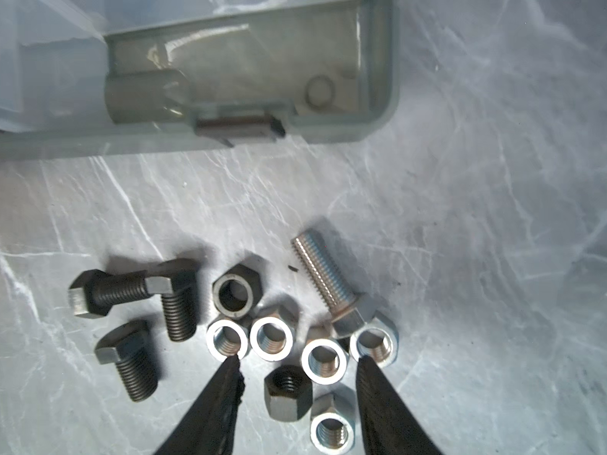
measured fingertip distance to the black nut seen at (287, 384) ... 0.05 meters
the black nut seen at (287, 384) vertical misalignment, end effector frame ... down by 0.05 meters
